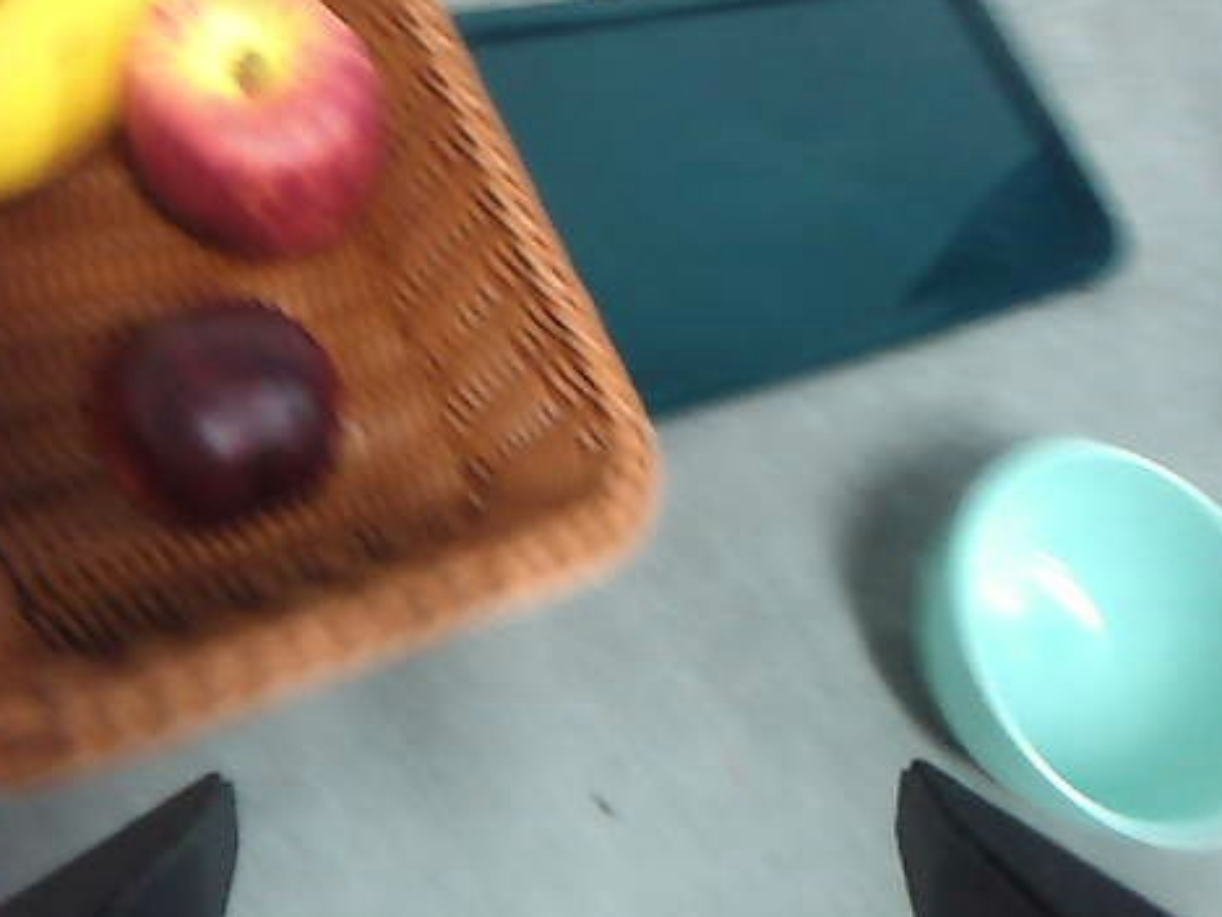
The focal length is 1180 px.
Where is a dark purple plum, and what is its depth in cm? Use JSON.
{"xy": [225, 407], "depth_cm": 28.1}
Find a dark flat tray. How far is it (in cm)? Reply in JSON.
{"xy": [788, 165], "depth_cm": 45.0}
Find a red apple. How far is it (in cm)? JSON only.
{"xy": [251, 105], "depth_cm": 30.4}
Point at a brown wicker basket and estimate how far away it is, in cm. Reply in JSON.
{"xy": [525, 384], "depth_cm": 33.8}
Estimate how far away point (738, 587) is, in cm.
38.4
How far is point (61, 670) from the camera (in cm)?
29.1
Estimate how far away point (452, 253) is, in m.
0.348
